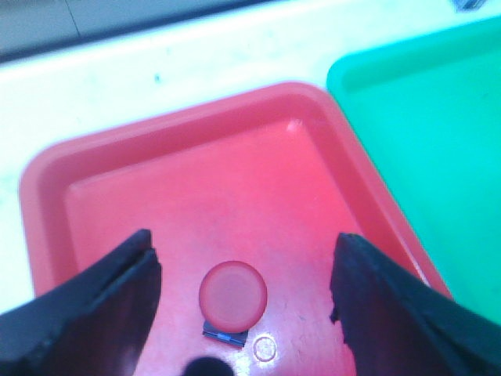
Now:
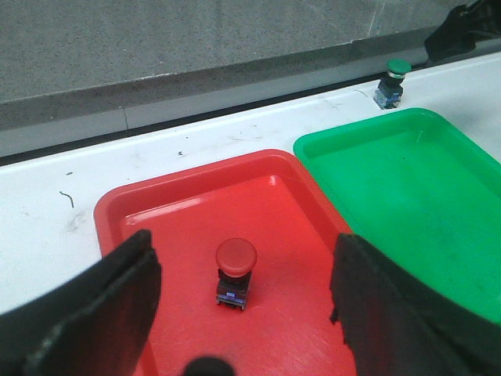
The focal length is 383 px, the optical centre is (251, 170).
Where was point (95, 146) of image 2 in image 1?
[31, 62]
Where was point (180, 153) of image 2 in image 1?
[157, 77]
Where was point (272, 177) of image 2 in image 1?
[291, 122]
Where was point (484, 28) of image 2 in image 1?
out of view
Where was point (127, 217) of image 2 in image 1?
[72, 185]
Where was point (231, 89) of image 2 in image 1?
out of view
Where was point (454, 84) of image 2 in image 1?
out of view
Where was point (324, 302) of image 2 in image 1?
hidden
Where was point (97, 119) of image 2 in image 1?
[25, 20]
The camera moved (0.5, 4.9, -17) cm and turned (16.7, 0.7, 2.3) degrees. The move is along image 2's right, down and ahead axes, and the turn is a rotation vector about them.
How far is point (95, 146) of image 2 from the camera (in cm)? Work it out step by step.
In image 1: (31, 62)
Lens distortion: small
With the camera's turn undone = (31, 62) rotated by (-16.7, -0.7, -2.3) degrees = (31, 185)
Disparity in x = 31 − 95 = -64 px
Pixels from centre = 31 − 251 = -220 px
Depth = (focal length × move right − pixels from centre × move ahead) / disparity = (383 × 0.5 − (-220) × (-17)) / (-64) = (191.5 − 3740) / (-64) = -3548.5 / (-64) = 55.4 cm
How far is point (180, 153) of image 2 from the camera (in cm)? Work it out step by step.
In image 1: (157, 77)
Lens distortion: small
With the camera's turn undone = (157, 77) rotated by (-16.7, -0.7, -2.3) degrees = (153, 194)
Disparity in y = 194 − 153 = 41 px
Pixels from centre = 194 − 170 = 24 px
Depth = (focal length × move down − pixels from centre × move ahead) / disparity = (383 × 4.9 − 24 × (-17)) / 41 = (1876.7 − (-408)) / 41 = 2284.7 / 41 = 55.7 cm
